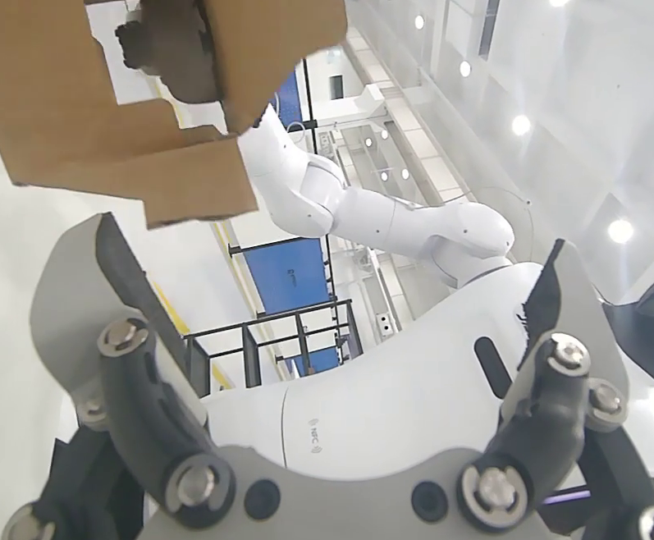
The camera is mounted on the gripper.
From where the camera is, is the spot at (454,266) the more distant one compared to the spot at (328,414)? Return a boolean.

true

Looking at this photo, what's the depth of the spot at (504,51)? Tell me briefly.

I'd estimate 457.7cm.

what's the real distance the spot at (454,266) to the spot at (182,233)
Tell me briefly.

The distance is about 262.5cm.

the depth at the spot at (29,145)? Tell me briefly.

About 13.1cm from the camera.

